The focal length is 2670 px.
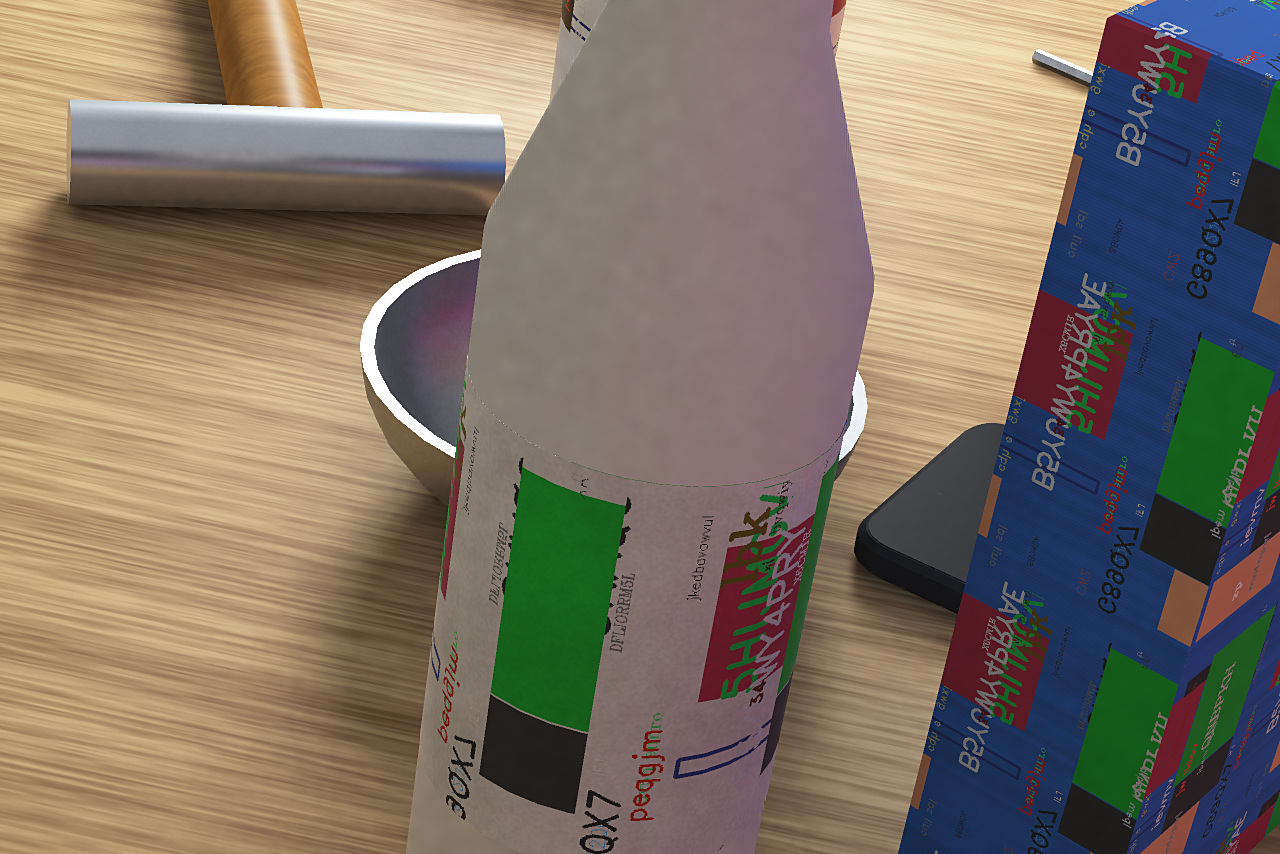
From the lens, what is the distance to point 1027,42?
2.834ft

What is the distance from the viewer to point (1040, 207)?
760mm

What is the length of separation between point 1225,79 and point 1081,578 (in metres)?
0.09

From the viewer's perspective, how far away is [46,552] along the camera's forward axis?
1.812 feet

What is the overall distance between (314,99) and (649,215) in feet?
1.11

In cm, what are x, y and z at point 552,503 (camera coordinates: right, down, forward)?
(-1.3, 1.1, 39.9)

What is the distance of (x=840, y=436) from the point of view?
0.41 m

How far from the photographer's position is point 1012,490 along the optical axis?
1.465 feet

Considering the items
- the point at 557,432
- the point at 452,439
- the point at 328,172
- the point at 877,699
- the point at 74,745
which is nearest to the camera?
the point at 557,432

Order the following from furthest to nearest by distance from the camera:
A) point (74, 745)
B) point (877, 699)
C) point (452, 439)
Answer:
point (452, 439), point (877, 699), point (74, 745)

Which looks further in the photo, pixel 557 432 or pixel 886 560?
pixel 886 560

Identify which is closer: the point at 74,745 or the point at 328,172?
the point at 74,745

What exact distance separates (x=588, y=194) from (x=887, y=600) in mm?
220

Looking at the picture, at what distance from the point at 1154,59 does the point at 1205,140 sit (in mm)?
14

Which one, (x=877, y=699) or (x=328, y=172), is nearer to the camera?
(x=877, y=699)

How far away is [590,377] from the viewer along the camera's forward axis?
0.39 m

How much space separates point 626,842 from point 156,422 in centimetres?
21.2

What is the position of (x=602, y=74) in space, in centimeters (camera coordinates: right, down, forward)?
(-0.5, -5.0, 38.1)

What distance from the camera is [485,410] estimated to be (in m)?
0.41

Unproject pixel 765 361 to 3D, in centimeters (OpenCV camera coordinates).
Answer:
(1.8, -0.9, 38.5)

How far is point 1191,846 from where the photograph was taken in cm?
48.8

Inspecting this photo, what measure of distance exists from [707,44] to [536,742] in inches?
4.61

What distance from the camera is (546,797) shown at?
16.76 inches
